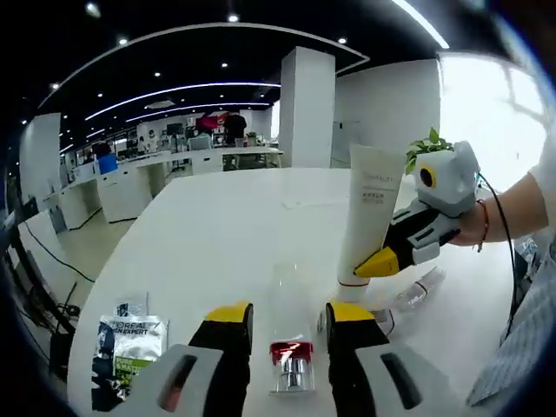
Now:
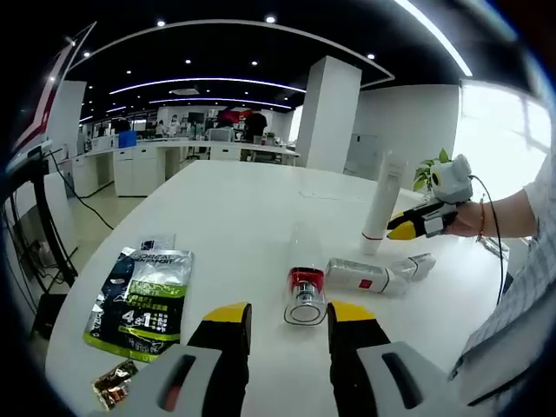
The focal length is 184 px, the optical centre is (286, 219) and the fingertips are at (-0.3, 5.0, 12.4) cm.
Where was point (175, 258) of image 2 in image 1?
[150, 326]
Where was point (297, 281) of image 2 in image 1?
[279, 358]
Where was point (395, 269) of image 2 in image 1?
[401, 304]
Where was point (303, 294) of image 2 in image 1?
[288, 374]
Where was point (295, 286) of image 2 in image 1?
[278, 363]
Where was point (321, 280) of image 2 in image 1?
[309, 350]
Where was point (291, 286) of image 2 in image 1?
[274, 361]
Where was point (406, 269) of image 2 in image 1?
[413, 299]
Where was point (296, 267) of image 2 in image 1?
[277, 342]
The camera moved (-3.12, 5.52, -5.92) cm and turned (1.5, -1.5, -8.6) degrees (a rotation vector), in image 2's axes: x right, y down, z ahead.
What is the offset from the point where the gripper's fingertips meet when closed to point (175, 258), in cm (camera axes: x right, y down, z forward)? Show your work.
Match in image 1: (150, 326)
Lens distortion: too large to triangulate
Depth ≈ 20.8 cm
Right of the camera ≈ -14.6 cm
Down from the camera ≈ 5.2 cm
From the fingertips = (right, down, depth) - fingertips = (-14.6, 5.2, 20.8) - (-0.3, 5.0, 12.4) = (-14.3, 0.2, 8.4) cm
If I closed now, would that point be between the fingertips? no
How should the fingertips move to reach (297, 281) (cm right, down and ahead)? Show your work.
Match in image 1: (279, 358)
Lens distortion: too large to triangulate
Depth ≈ 17.4 cm
Right of the camera ≈ 1.1 cm
Down from the camera ≈ 6.2 cm
From the fingertips = (right, down, depth) - fingertips = (1.1, 6.2, 17.4) - (-0.3, 5.0, 12.4) = (1.4, 1.2, 5.0) cm
If I closed now, would that point be between the fingertips? no
